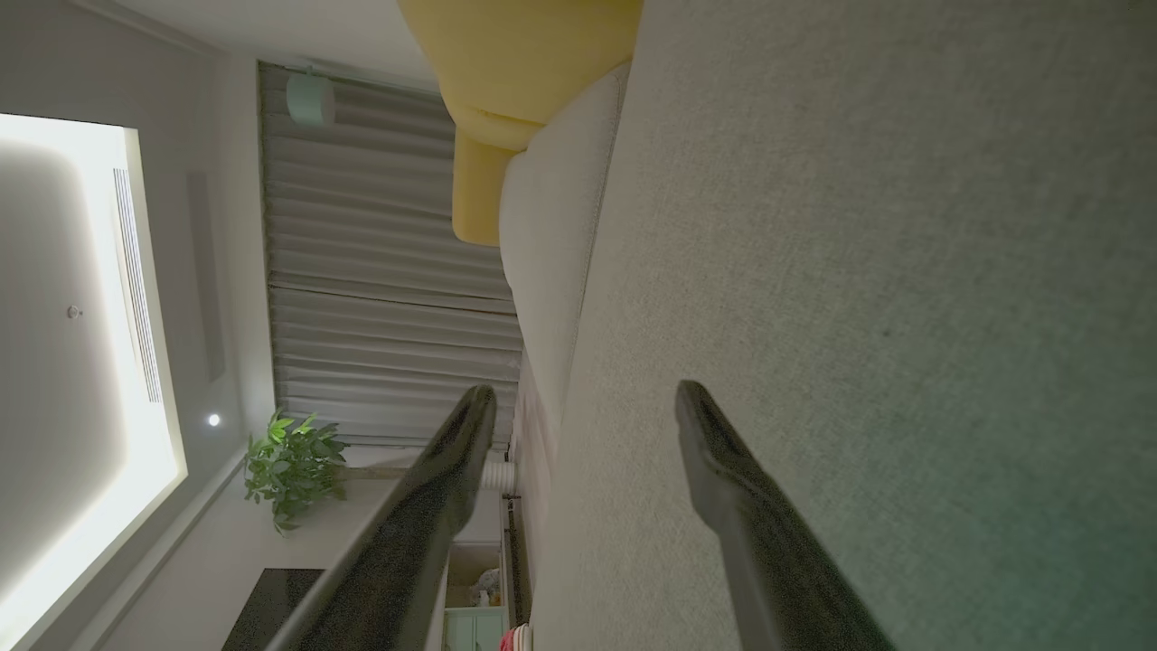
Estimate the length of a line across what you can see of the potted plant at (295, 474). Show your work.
Physical span ≈ 73.0 cm
Opposite edges: (294, 528), (296, 427)
Span in pixels = √((296 - 294)² + (528 - 427)²) = 101 px
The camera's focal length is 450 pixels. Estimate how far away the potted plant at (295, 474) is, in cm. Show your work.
Depth = focal length × physical span / span in pixels = 450 × 73.0 / 101 = 325.2 cm
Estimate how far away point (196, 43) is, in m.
2.556
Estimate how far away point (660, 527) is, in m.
0.213
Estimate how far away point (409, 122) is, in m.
3.302
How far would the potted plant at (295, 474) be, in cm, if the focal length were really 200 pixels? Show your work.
Depth = focal length × physical span / span in pixels = 200 × 73.0 / 101 = 144.6 cm
